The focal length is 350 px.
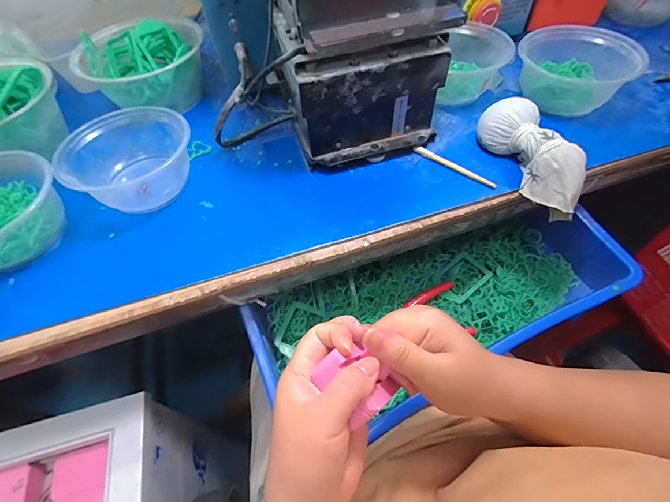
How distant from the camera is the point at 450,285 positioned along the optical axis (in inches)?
17.74

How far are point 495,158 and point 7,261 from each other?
524 millimetres

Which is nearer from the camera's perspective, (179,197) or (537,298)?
(179,197)

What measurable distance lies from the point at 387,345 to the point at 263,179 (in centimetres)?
26.1

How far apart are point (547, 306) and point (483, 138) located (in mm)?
231

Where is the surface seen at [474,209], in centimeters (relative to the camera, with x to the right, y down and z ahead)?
(14.8, -4.5, 37.2)

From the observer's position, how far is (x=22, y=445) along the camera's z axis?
1.353 feet

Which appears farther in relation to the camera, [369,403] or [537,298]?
[537,298]

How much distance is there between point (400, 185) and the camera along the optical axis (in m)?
0.39

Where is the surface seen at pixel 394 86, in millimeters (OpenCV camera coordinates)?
(61, -168, 357)

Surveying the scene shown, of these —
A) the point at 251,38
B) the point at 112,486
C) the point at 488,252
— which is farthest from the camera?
the point at 488,252

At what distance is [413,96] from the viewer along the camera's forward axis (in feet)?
1.24

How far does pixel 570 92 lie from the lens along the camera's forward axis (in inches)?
16.07

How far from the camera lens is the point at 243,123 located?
1.560 feet

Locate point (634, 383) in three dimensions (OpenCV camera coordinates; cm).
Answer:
(23.9, 10.6, 27.9)

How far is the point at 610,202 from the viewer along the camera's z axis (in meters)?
0.74

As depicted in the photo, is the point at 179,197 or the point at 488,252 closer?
the point at 179,197

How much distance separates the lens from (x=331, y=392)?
20.2cm

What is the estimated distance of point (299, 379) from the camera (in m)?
0.23

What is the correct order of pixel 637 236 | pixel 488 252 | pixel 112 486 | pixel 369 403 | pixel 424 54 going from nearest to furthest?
pixel 369 403 < pixel 424 54 < pixel 112 486 < pixel 488 252 < pixel 637 236

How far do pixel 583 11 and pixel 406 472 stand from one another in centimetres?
73.7

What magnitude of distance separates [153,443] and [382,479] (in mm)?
301

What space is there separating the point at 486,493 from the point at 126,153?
1.583ft
